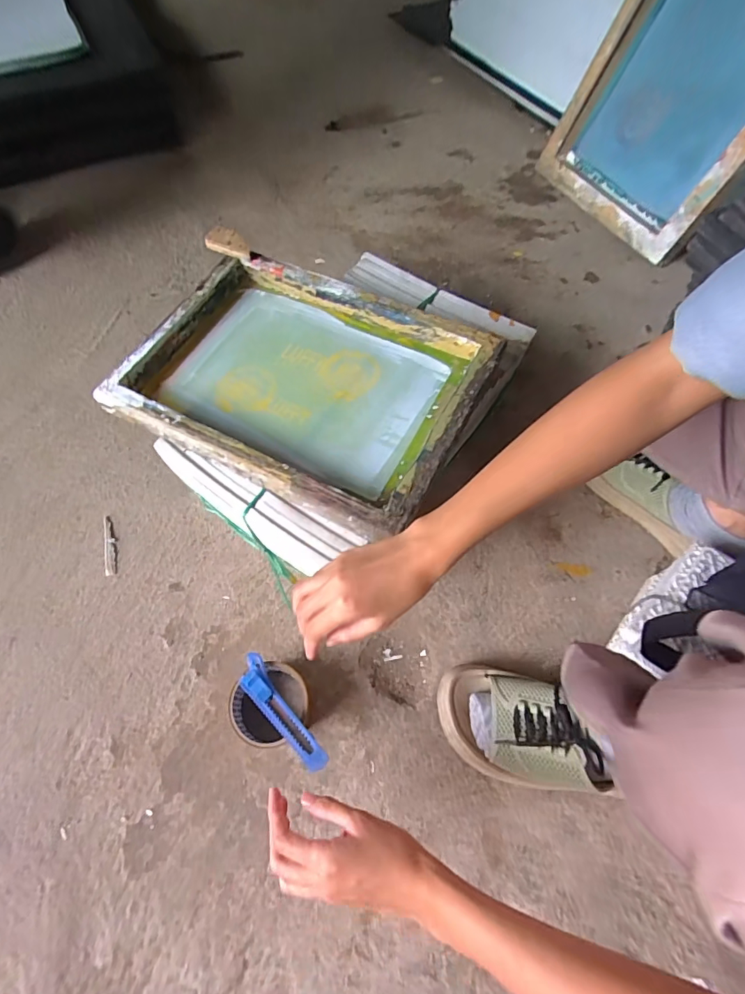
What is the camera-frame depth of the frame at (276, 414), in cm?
55.0
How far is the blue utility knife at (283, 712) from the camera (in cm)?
47.5
